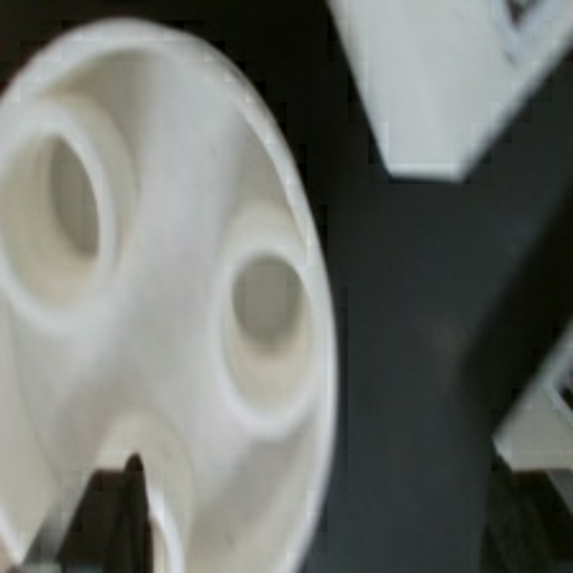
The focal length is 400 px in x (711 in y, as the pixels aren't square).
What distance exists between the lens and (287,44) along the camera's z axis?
0.126 metres

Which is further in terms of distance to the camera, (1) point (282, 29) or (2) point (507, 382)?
(2) point (507, 382)

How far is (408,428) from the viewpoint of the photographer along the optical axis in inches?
5.87

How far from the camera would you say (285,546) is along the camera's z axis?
122 mm

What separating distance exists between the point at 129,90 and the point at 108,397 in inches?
2.20

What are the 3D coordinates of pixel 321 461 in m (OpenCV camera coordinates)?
(0.009, 0.029, 0.116)

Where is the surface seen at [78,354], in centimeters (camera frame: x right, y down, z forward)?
(-6.9, 1.3, 13.1)

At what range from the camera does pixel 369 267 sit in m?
0.139

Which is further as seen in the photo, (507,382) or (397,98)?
(507,382)

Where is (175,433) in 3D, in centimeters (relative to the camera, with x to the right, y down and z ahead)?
(-3.8, 2.8, 13.3)

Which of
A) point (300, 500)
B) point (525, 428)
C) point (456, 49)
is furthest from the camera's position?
point (525, 428)

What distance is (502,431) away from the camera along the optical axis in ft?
0.490

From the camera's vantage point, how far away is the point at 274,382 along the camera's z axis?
0.400 ft

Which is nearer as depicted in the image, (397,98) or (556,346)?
(397,98)

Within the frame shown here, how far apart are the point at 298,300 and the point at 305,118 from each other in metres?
0.033

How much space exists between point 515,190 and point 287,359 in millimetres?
83

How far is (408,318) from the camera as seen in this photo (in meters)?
0.142

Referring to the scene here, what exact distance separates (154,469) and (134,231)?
0.042m

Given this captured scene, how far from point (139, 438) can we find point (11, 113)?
0.204 feet

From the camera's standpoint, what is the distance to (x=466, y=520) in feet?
0.513

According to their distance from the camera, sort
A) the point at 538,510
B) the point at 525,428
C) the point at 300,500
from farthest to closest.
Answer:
the point at 525,428, the point at 300,500, the point at 538,510

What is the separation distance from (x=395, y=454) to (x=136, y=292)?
9.7 cm

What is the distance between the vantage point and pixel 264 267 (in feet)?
0.438
